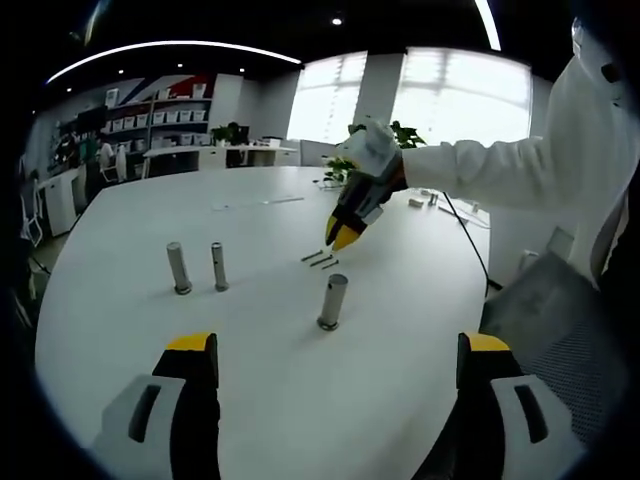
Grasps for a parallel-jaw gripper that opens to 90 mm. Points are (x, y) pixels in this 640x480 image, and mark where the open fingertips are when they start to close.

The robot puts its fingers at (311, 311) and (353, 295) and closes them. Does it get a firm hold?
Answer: Yes

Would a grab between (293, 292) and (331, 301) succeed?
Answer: No

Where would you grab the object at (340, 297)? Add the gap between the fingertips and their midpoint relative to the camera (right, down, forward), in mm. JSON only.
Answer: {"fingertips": [[314, 297], [351, 306]], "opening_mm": 41, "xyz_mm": [-1, 61, 220]}

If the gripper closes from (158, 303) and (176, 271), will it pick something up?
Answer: No

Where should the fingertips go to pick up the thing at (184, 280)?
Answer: [[163, 271], [192, 263]]

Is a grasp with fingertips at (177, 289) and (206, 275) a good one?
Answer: No

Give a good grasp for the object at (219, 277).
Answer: [[205, 268], [232, 265]]

